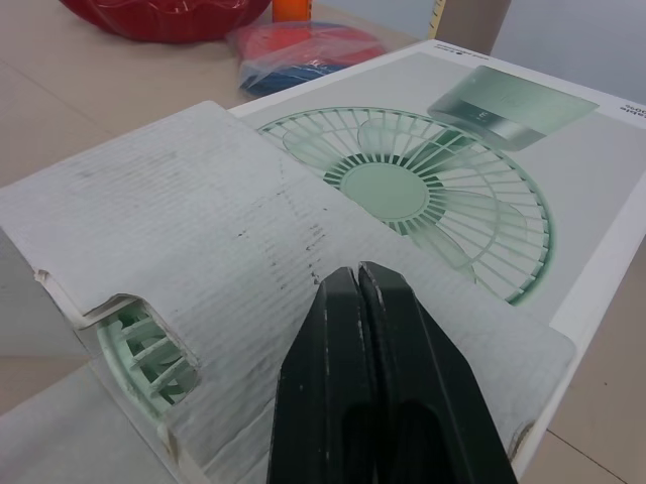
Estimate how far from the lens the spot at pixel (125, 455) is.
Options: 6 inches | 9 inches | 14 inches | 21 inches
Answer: 6 inches
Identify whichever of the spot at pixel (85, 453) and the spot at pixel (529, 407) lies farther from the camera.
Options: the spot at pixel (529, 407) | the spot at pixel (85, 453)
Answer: the spot at pixel (85, 453)
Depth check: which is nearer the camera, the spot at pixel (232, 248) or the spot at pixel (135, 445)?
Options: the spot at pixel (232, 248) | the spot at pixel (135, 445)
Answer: the spot at pixel (232, 248)
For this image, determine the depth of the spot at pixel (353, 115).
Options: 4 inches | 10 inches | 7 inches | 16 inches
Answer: 7 inches
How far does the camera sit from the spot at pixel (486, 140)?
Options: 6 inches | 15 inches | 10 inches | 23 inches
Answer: 6 inches
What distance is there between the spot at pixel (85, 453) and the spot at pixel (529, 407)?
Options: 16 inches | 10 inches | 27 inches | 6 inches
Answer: 6 inches
